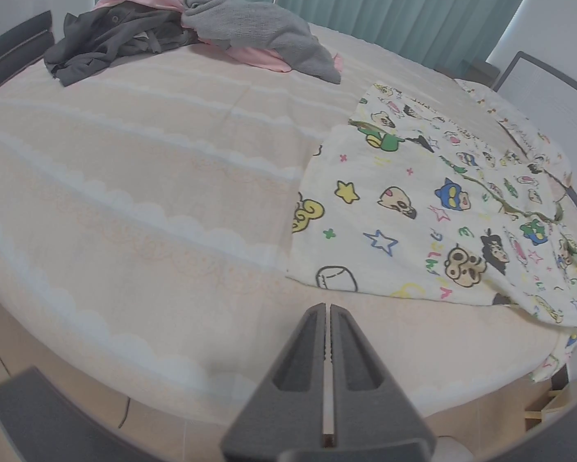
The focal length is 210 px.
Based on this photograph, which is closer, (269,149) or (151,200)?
(151,200)

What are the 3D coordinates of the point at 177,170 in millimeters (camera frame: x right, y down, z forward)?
(-89, -45, 156)

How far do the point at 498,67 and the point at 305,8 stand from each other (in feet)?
4.68

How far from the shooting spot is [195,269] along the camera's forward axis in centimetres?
12.2

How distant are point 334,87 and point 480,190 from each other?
0.28 meters

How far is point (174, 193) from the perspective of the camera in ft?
0.47

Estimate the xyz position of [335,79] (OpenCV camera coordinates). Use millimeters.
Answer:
(78, -271, 315)

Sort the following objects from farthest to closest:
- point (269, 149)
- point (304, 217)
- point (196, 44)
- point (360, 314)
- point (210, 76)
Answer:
1. point (196, 44)
2. point (210, 76)
3. point (269, 149)
4. point (304, 217)
5. point (360, 314)

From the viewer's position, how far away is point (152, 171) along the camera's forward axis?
0.495 ft

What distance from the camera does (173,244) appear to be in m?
0.13

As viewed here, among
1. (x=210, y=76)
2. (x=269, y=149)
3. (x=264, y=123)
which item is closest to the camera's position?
(x=269, y=149)

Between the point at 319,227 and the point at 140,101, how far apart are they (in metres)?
0.25

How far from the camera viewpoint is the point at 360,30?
0.96 m

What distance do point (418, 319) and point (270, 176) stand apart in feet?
0.50

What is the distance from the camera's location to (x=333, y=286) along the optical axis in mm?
129

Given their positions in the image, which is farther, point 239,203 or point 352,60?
point 352,60

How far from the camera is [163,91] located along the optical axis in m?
0.22

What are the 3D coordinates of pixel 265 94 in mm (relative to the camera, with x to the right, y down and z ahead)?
(-36, -177, 247)

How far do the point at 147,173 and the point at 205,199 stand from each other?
0.06m

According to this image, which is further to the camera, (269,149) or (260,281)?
(269,149)

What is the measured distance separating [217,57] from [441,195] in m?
0.42

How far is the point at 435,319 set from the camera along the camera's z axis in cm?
12.4

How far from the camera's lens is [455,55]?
37.22 inches
